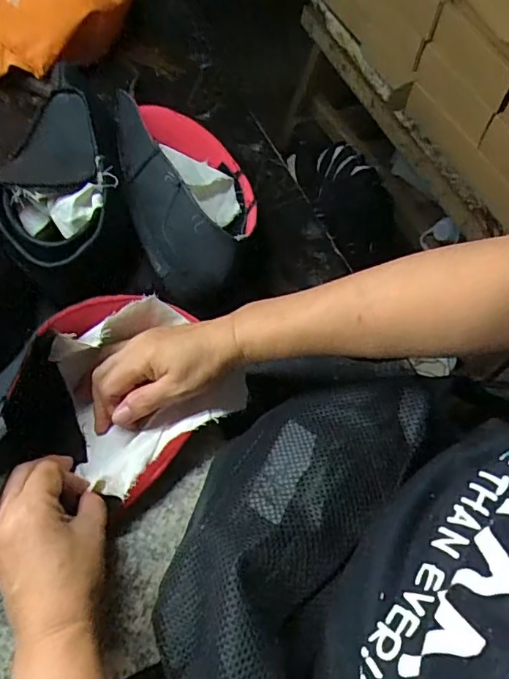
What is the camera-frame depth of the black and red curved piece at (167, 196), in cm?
53.8
